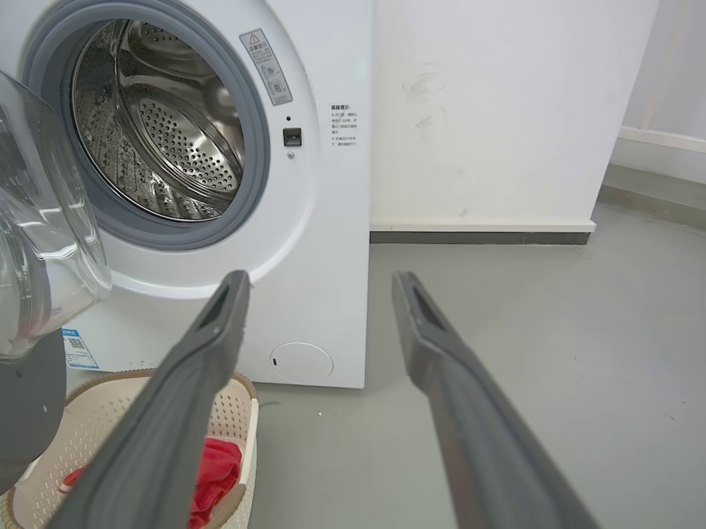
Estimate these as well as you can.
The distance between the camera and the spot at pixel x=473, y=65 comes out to 0.92 metres.
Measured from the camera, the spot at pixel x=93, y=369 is 0.69 metres away.
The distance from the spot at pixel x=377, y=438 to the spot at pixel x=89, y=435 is 0.47 metres.
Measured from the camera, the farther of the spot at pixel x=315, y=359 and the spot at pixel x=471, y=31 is the spot at pixel x=471, y=31.
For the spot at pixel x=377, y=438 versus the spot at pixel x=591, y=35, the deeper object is the spot at pixel x=591, y=35.
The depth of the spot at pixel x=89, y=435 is 0.52 metres.
